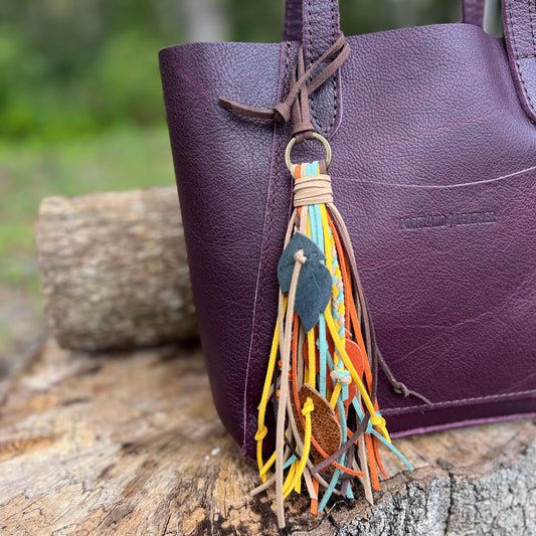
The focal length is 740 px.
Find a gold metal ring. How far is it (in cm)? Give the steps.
Pixel: (317, 138)
Opposite edges: (285, 154), (329, 145)
Size in the image = √((329 - 285)² + (154 - 145)²) = 45 px
Actual size ≈ 2.6 cm
Distance = focal length × actual size / size in the image = 740 × 2.6 / 45 = 42.8 cm
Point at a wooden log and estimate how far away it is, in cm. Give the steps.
Pixel: (115, 270)
Opposite edges: (78, 197), (153, 344)
Size in the image = √((153 - 78)² + (344 - 197)²) = 165 px
Actual size ≈ 14.2 cm
Distance = focal length × actual size / size in the image = 740 × 14.2 / 165 = 63.7 cm
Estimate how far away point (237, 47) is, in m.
0.424
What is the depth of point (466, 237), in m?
0.444
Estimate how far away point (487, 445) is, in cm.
47.3
